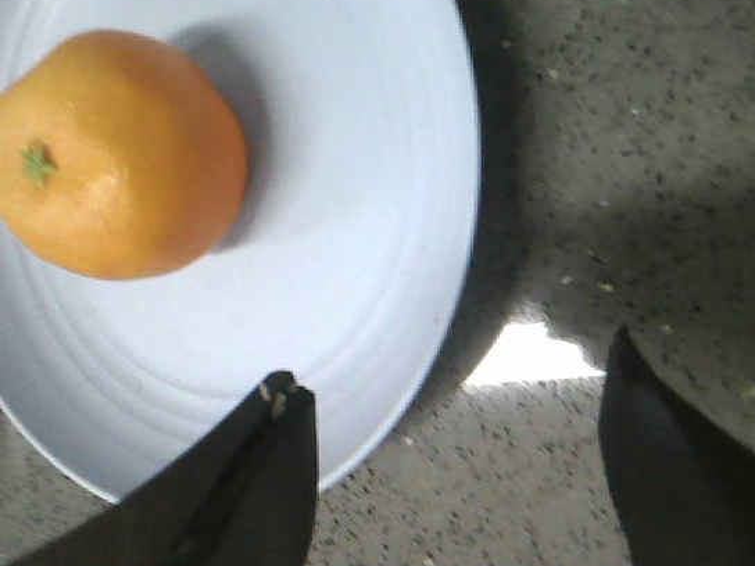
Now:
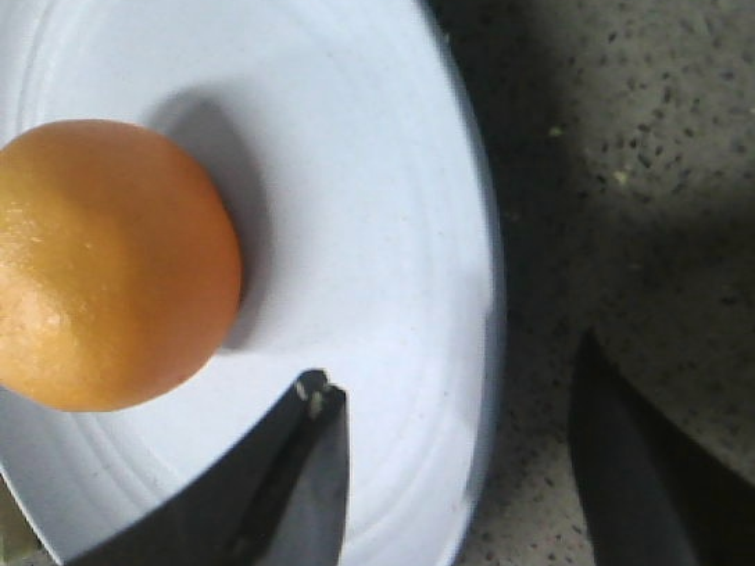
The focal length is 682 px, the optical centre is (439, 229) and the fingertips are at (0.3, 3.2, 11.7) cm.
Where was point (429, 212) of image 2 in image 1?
[411, 108]
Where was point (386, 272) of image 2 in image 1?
[372, 161]
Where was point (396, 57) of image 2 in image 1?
out of view
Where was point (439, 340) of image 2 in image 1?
[417, 207]
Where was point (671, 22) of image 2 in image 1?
out of view
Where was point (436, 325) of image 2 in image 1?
[414, 195]
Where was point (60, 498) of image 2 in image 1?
[47, 404]
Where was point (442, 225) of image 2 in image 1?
[421, 117]
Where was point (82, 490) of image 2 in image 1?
[67, 398]
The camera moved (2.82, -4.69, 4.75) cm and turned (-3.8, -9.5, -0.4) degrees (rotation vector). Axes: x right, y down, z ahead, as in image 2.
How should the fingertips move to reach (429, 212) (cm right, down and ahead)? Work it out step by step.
Match in image 1: (411, 108)
Lens distortion: small
With the camera's turn undone = (411, 108) rotated by (3.8, 9.5, 0.4) degrees = (526, 60)
Shift in y = 60 - 212 = -152 px
Pixels from centre = 60 - 229 = -169 px
Depth = (focal length × move down - pixels from centre × move ahead) / shift = (682 × (-4.69) - (-169) × 4.75) / (-152) = (-3198.58 - (-802.75)) / (-152) = -2395.83 / (-152) = 15.8 cm
Right of the camera = (x - centre x) × depth / focal length = (429 - 439) × 15.8 / 682 = -0.2 cm
Down from the camera = (y - centre y) × depth / focal length = (212 - 229) × 15.8 / 682 = -0.4 cm
Offset = (right, down, depth) - fingertips = (-0.2, -0.4, 15.8) - (0.3, 3.2, 11.7) = (-0.5, -3.6, 4.1) cm
Between the fingers? no
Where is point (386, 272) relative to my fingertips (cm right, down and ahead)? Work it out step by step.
Match in image 1: (372, 161)
Lens distortion: small
With the camera's turn undone = (372, 161) rotated by (3.8, 9.5, 0.4) degrees = (486, 115)
Shift in y = 115 - 272 = -157 px
Pixels from centre = 115 - 229 = -114 px
Depth = (focal length × move down - pixels from centre × move ahead) / shift = (682 × (-4.69) - (-114) × 4.75) / (-157) = (-3198.58 - (-541.5)) / (-157) = -2657.08 / (-157) = 16.9 cm
Right of the camera = (x - centre x) × depth / focal length = (386 - 439) × 16.9 / 682 = -1.3 cm
Down from the camera = (y - centre y) × depth / focal length = (272 - 229) × 16.9 / 682 = 1.1 cm
Offset = (right, down, depth) - fingertips = (-1.3, 1.1, 16.9) - (0.3, 3.2, 11.7) = (-1.6, -2.1, 5.2) cm
Between the fingers? no
